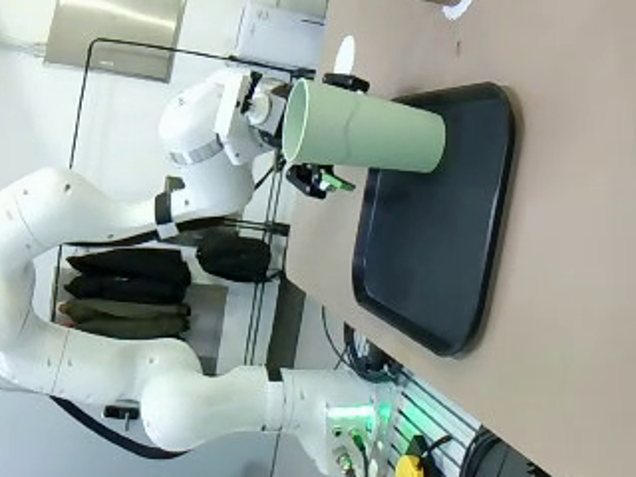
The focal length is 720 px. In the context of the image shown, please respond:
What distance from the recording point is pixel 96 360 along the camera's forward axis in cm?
105.4

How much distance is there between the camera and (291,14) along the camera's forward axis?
4.463m

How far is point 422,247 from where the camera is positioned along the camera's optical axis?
771mm

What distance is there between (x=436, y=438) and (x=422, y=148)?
1.456 ft

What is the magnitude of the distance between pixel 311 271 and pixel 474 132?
0.537 meters

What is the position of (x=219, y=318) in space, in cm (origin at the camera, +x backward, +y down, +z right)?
(-463.3, 52.1, -64.7)

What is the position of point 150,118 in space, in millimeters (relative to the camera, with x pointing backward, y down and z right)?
(-4513, -790, -1086)

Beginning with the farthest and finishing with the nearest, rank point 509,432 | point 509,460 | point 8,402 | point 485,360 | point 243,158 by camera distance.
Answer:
point 8,402, point 243,158, point 509,460, point 485,360, point 509,432

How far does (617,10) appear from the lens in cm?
49.3

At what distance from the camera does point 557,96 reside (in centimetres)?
56.1

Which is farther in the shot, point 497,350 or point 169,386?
point 169,386

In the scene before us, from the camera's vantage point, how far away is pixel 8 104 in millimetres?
4319

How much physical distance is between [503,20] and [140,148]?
13.428ft

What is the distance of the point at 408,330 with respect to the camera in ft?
2.447

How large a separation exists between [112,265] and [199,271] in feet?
2.250

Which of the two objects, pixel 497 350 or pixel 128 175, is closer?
pixel 497 350

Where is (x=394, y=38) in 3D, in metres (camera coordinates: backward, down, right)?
(-0.942, -0.273, 0.101)

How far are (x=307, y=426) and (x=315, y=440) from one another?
34mm

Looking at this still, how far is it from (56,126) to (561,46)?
4.317 meters

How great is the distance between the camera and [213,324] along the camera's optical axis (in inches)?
182.30

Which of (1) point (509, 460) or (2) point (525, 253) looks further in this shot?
(1) point (509, 460)

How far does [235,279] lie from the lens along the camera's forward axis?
4357 mm

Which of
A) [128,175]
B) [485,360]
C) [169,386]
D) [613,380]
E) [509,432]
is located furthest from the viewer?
[128,175]
